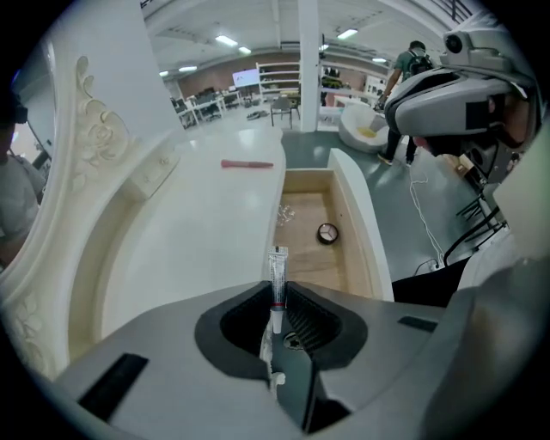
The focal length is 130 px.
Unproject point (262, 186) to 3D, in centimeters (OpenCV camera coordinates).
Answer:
(-2.6, -5.3, 21.5)

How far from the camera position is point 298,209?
356mm

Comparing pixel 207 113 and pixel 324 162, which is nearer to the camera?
pixel 324 162

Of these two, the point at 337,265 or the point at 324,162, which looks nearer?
the point at 337,265

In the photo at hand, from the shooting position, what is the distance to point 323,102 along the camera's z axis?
275.1 cm

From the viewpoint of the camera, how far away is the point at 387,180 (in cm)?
140.3

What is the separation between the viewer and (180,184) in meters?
0.245

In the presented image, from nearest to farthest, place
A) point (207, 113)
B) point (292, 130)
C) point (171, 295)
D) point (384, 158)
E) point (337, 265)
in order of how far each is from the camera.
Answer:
point (171, 295) → point (337, 265) → point (384, 158) → point (292, 130) → point (207, 113)

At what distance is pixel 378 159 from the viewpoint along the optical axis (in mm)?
1665

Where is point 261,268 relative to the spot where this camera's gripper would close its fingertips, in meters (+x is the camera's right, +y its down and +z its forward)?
(-0.027, 0.006, 0.032)

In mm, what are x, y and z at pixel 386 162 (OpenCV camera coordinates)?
(1727, -868, 1609)

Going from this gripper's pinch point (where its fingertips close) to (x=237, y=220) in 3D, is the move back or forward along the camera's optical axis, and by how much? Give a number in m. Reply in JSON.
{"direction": "forward", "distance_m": 0.070}

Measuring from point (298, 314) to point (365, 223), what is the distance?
19.1 centimetres

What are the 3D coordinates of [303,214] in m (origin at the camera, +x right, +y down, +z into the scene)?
(0.070, -0.007, 0.345)

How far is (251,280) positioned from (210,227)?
0.324 ft

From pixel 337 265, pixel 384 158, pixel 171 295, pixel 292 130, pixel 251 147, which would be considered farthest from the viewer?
pixel 292 130

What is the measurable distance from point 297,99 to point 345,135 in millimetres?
2242

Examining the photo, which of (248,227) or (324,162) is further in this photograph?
(324,162)

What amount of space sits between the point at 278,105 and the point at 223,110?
3073mm

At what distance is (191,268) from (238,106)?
597.6 cm

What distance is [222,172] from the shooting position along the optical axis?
249 millimetres

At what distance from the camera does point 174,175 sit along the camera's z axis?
270 mm

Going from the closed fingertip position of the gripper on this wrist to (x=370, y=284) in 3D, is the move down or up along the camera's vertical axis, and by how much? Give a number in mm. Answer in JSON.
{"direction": "down", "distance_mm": 52}

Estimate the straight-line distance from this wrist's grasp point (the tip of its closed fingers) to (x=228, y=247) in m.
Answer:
0.087

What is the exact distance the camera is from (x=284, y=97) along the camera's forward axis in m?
2.390

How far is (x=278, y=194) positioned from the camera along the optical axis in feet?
0.677

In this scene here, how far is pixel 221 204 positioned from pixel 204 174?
0.114 m
